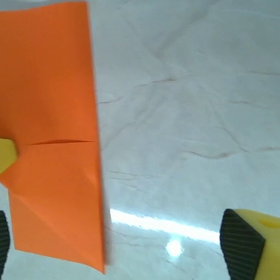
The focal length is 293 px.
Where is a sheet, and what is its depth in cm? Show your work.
Location: (31, 114)
Edges: (20, 10), (39, 254)
Size in pixels = sqrt((39 - 20)^2 + (254 - 10)^2) = 245 px
Actual size ≈ 19.7 cm
Depth = focal length * actual size / size in pixels = 293 * 19.7 / 245 = 23.6 cm
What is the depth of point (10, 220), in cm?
25.3
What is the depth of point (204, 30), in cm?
16.7
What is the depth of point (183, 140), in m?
0.178
